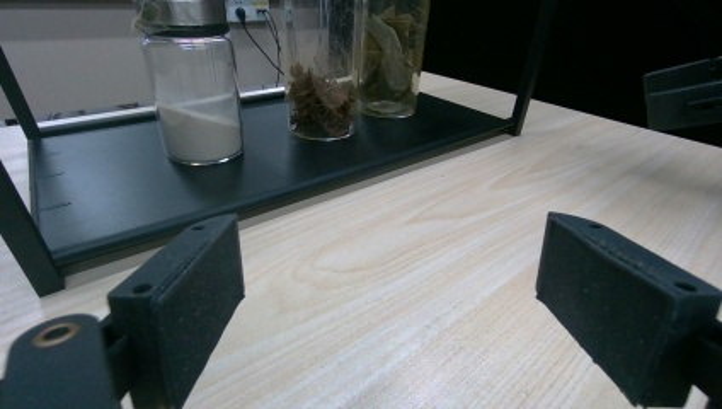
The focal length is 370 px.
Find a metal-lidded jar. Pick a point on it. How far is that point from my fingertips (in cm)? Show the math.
Where the fingertips would meet: at (394, 225), depth ≈ 11.2 cm
Metal-lidded jar: at (181, 24), depth ≈ 22.0 cm
Forward = object depth - fingertip depth = 22.0 - 11.2 = 10.8 cm
Right of the fingertips ≈ -11.8 cm
Down from the fingertips ≈ -11.5 cm
Straight-line distance = sqrt(forward^2 + right^2 + down^2) = sqrt(10.8^2 + (-11.8)^2 + (-11.5)^2) = 19.7 cm
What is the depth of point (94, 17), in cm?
121.2
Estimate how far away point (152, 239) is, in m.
0.19
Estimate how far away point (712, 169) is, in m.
0.33
